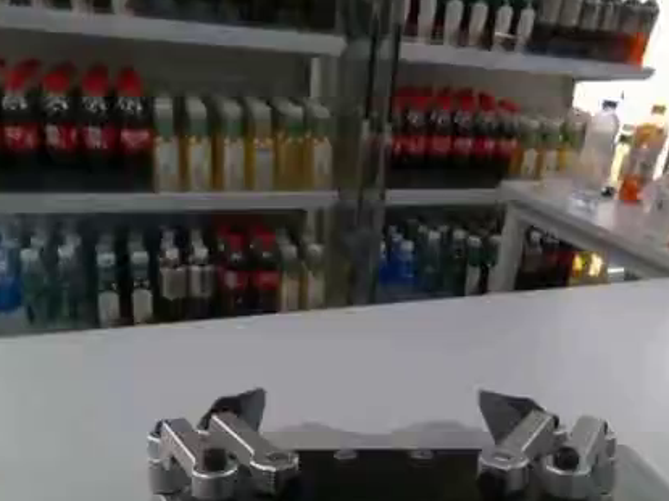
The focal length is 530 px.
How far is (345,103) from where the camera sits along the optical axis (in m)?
1.276

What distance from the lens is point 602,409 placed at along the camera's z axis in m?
0.447

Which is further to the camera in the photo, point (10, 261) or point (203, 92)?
point (203, 92)

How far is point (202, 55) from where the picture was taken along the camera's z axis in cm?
146.2

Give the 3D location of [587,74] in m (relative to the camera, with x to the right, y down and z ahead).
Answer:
(0.720, -0.499, 1.514)

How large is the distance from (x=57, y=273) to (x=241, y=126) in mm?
528

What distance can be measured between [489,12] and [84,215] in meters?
1.153

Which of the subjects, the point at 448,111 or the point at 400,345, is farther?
the point at 448,111

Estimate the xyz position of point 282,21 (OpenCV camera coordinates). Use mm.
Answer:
(-118, -525, 1241)

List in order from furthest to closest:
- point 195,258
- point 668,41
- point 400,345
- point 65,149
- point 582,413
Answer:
point 668,41
point 195,258
point 65,149
point 400,345
point 582,413

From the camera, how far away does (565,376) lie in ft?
1.621

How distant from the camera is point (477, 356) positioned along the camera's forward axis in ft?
1.681

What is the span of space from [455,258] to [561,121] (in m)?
0.508

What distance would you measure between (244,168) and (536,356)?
90.0 centimetres

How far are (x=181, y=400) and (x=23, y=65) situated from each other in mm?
1091

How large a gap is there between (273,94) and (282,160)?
368mm

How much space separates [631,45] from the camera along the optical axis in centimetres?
155.1

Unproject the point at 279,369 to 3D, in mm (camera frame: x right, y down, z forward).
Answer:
(-48, 105, 465)

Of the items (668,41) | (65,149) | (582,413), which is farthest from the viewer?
(668,41)

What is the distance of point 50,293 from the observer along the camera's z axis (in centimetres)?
119.2

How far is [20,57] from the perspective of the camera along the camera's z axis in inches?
51.56

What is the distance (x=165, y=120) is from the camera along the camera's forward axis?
1.176 m

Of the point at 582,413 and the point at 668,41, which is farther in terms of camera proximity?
the point at 668,41
